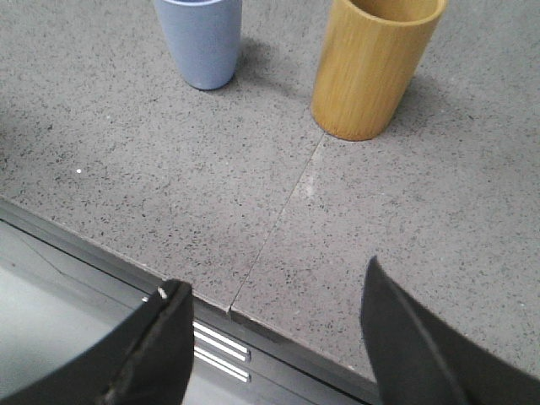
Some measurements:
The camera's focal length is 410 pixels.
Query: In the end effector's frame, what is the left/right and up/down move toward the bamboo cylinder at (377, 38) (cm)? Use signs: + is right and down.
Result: [7.3, -6.9]
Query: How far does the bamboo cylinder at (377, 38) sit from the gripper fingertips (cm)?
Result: 23.9
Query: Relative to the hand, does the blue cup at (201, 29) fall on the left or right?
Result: left
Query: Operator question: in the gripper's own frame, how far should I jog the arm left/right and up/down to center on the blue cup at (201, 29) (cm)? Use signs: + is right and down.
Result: [-5.9, -7.6]
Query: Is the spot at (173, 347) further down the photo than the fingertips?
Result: yes
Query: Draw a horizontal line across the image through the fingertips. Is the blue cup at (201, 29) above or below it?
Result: above
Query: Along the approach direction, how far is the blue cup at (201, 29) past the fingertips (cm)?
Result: 27.0
